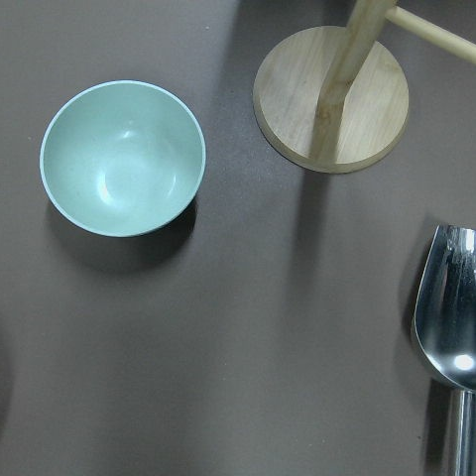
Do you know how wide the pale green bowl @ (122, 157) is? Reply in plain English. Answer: The real width of the pale green bowl @ (122, 157) is roughly 13.4 centimetres.
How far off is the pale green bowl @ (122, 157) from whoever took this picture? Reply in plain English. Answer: Along the camera's viewing axis, the pale green bowl @ (122, 157) is 42.1 centimetres out.
